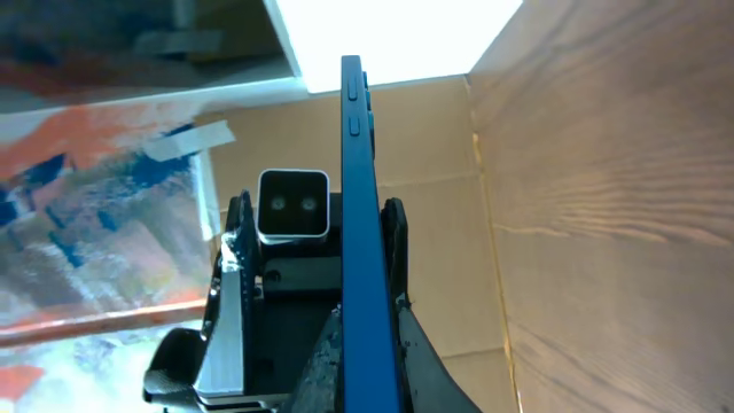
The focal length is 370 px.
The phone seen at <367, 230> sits 0.081 m from the camera.
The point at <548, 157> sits 0.538 m from the camera.
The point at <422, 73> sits 0.791 m from the camera.
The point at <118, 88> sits 0.812 m from the camera.
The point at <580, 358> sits 0.525 m from the camera.
